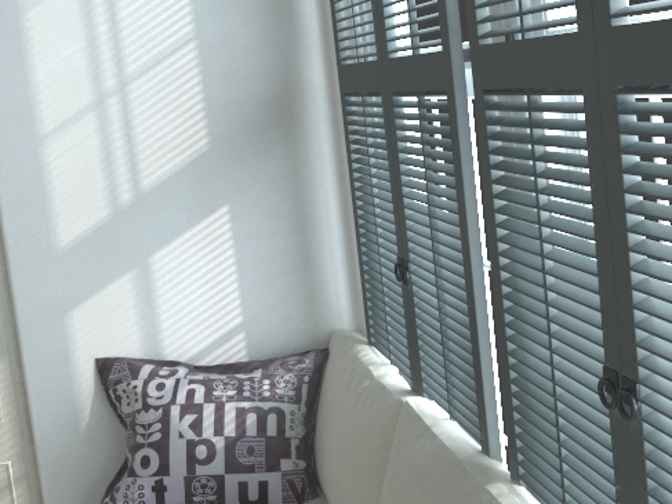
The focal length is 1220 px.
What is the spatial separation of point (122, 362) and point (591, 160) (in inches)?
65.6

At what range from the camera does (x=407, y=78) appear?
2068mm

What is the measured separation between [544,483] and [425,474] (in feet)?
1.07

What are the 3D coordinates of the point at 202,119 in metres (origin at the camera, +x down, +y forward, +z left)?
(-0.30, 2.78, 0.31)

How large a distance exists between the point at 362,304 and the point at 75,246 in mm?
677

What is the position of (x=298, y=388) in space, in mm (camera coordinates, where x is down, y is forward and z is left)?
(306, 2742, 84)

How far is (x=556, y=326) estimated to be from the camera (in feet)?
5.09

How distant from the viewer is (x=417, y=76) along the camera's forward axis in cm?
200

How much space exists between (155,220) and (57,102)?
1.13 ft

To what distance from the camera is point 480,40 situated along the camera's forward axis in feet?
5.49

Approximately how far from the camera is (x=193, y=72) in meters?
2.76

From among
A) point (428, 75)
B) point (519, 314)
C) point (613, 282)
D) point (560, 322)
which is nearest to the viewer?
point (613, 282)

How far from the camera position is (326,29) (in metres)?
2.80

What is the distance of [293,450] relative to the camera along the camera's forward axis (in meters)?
2.70

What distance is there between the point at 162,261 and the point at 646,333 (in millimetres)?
1665

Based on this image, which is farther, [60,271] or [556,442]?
[60,271]

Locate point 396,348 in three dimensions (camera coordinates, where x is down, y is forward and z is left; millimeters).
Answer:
(191, 2441, -119)

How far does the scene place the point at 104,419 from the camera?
9.25 ft

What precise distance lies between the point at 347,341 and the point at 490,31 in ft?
4.00

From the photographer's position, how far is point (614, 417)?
54.4 inches

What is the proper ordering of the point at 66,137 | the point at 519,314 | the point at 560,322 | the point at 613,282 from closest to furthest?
1. the point at 613,282
2. the point at 560,322
3. the point at 519,314
4. the point at 66,137

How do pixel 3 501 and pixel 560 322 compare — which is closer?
pixel 560 322

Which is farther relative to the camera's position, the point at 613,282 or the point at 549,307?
the point at 549,307
